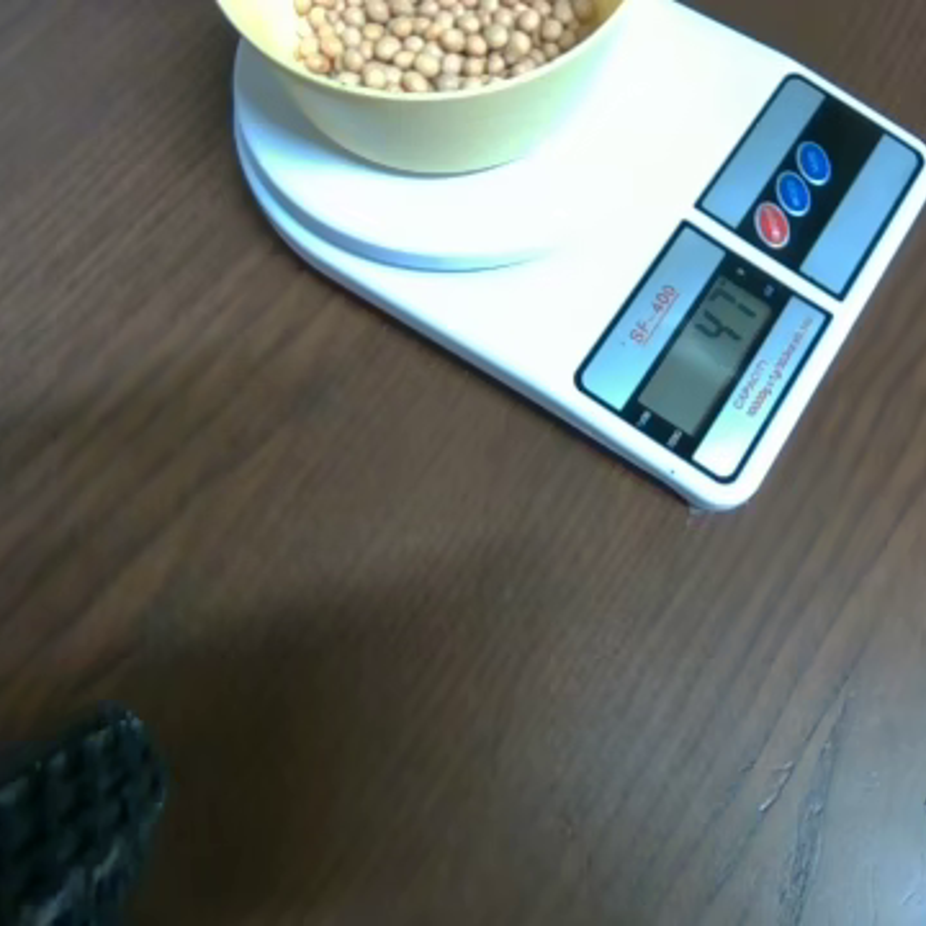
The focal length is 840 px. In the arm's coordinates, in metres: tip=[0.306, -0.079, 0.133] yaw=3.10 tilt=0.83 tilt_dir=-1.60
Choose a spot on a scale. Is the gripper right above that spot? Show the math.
Scale: pixel (644, 268)
Where the gripper would land: (553, 779)
Error right in the image ~ 0.027 m
Error up in the image ~ 0.145 m
Image right, in the arm's axes = (cos(yaw), sin(yaw)) = (cos(3.10), sin(3.10)) = (-0.999, 0.042)
Image up, in the arm's axes = (-sin(yaw), cos(yaw)) = (-0.042, -0.999)
Move = error right * image right + error up * image up = 0.027 * (-0.999, 0.042) + 0.145 * (-0.042, -0.999) = (-0.033, -0.144) m
Target = tip + move = (0.306, -0.079) + (-0.033, -0.144) = (0.273, -0.223) m
Length of the move = sqrt((-0.033)**2 + (-0.144)**2) = 0.148 m
Lined up (within 0.02 m)? 0.148 >= 0.02, so no
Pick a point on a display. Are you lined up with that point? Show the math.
Display: pixel (718, 338)
Where the gripper would land: (553, 779)
Error right in the image ~ 0.049 m
Error up in the image ~ 0.124 m
Image right, in the arm's axes = (cos(yaw), sin(yaw)) = (cos(3.10), sin(3.10)) = (-0.999, 0.042)
Image up, in the arm's axes = (-sin(yaw), cos(yaw)) = (-0.042, -0.999)
Move = error right * image right + error up * image up = 0.049 * (-0.999, 0.042) + 0.124 * (-0.042, -0.999) = (-0.054, -0.122) m
Target = tip + move = (0.306, -0.079) + (-0.054, -0.122) = (0.252, -0.201) m
Length of the move = sqrt((-0.054)**2 + (-0.122)**2) = 0.133 m
Lined up (within 0.02 m)? 0.133 >= 0.02, so no
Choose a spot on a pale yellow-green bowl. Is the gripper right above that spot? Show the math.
Pale yellow-green bowl: pixel (428, 132)
Where the gripper would land: (553, 779)
Error right in the image ~ -0.033 m
Error up in the image ~ 0.155 m
Image right, in the arm's axes = (cos(yaw), sin(yaw)) = (cos(3.10), sin(3.10)) = (-0.999, 0.042)
Image up, in the arm's axes = (-sin(yaw), cos(yaw)) = (-0.042, -0.999)
Move = error right * image right + error up * image up = -0.033 * (-0.999, 0.042) + 0.155 * (-0.042, -0.999) = (0.026, -0.156) m
Target = tip + move = (0.306, -0.079) + (0.026, -0.156) = (0.332, -0.235) m
Length of the move = sqrt(0.026**2 + (-0.156)**2) = 0.158 m
Lined up (within 0.02 m)? 0.158 >= 0.02, so no
